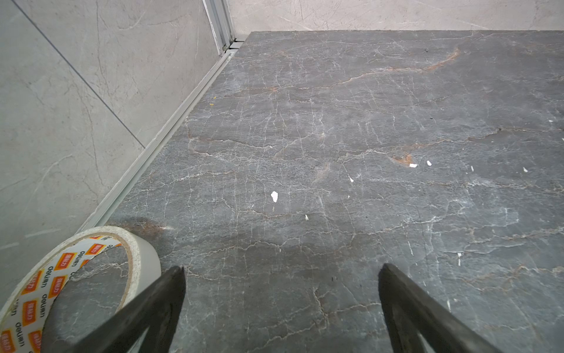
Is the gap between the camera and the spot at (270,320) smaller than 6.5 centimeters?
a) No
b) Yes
a) No
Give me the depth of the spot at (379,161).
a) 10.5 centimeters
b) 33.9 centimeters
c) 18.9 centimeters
c) 18.9 centimeters
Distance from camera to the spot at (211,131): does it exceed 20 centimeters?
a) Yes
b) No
a) Yes
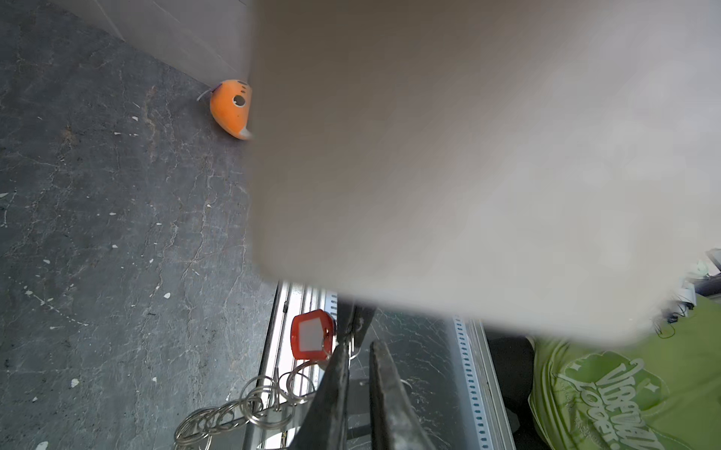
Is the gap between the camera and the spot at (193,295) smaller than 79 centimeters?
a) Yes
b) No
a) Yes
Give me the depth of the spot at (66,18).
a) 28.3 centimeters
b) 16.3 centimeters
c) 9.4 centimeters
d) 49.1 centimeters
d) 49.1 centimeters
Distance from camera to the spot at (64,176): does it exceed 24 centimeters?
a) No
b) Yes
b) Yes
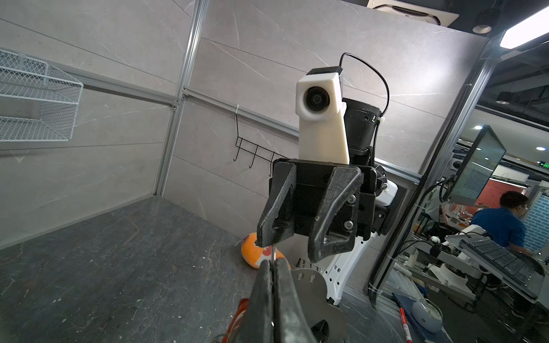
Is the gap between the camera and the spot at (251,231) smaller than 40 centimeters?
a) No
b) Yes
a) No
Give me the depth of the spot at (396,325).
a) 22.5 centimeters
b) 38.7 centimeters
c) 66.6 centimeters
c) 66.6 centimeters
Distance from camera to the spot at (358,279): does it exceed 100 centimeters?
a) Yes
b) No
b) No
